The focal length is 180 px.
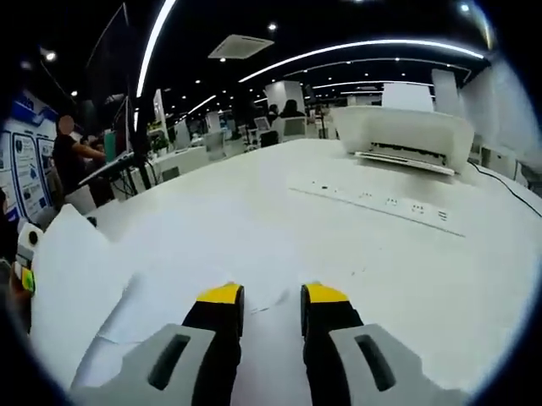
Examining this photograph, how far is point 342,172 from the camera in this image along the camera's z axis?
349mm

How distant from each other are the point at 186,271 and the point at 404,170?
1.453 feet

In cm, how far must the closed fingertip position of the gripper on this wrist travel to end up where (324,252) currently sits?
4.8

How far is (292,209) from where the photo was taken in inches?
9.38

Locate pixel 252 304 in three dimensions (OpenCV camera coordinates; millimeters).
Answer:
(-14, 73, 115)

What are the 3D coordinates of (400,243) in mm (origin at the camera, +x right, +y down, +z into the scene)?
(128, 37, 140)

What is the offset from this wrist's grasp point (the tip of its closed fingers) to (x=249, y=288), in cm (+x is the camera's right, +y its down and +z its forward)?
(-2.9, 1.0, 0.3)

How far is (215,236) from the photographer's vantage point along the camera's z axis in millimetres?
205

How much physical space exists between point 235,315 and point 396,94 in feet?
2.709

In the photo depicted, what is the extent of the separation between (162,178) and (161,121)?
190.8 centimetres

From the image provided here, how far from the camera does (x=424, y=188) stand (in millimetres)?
228

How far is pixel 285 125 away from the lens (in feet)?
6.674

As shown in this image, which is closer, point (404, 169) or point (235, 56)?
point (404, 169)

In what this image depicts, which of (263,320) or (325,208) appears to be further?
(325,208)

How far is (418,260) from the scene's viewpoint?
11.4 cm

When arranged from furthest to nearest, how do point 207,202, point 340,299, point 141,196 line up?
point 141,196 → point 207,202 → point 340,299

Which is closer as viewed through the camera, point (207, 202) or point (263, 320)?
point (263, 320)

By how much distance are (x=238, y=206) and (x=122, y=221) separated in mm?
291

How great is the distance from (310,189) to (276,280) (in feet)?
0.622

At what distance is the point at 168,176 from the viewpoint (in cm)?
165.5

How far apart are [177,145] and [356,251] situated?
4282 mm

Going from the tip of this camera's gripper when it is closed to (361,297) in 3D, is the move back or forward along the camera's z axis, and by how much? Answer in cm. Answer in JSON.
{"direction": "back", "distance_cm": 2.4}

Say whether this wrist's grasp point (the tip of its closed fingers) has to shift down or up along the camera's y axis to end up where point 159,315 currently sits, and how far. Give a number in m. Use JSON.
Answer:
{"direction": "down", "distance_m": 0.035}

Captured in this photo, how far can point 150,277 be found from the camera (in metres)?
0.146

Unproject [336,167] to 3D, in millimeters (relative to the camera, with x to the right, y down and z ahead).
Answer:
(150, -89, 386)

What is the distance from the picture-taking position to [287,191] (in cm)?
29.4

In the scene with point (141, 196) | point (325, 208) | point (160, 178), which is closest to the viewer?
point (325, 208)
